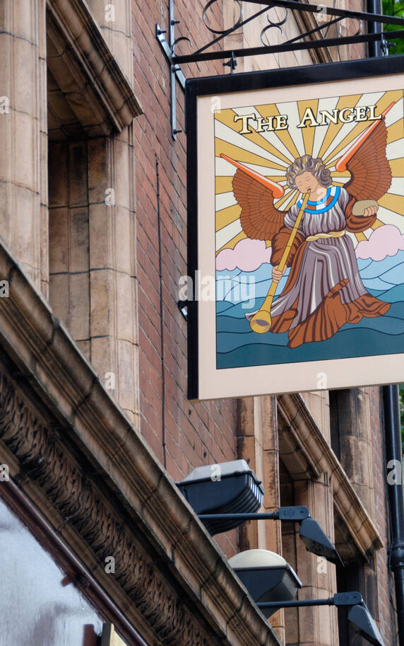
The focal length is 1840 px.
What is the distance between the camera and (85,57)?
344 inches

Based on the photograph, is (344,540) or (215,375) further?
(344,540)

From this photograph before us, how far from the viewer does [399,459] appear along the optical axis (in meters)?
17.5

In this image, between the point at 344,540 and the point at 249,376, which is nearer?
the point at 249,376

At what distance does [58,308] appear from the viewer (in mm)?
8701

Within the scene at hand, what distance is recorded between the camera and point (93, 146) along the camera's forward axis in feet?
29.8

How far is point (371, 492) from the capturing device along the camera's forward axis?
16426 millimetres

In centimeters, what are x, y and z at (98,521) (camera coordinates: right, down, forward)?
(-40, 77, 718)

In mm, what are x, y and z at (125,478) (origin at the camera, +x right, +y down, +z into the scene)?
(-308, 625, 7401)

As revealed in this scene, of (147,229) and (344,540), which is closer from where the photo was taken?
(147,229)

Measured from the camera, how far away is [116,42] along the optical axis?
30.3 feet

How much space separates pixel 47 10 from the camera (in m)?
8.34

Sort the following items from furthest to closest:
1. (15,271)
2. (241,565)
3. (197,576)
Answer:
(241,565), (197,576), (15,271)

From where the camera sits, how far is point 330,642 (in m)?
13.6

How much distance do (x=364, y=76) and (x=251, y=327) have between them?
1.54 m

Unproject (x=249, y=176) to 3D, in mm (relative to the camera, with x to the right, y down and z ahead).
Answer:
(243, -745, 9373)

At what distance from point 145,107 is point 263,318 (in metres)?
1.46

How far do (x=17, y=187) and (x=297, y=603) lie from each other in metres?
3.76

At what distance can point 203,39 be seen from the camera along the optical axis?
37.2ft

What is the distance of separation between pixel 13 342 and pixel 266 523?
17.8 feet

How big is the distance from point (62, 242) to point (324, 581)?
5.65m

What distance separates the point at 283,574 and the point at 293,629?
11.8 ft

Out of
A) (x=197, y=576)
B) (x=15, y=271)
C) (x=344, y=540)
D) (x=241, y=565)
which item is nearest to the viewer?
(x=15, y=271)
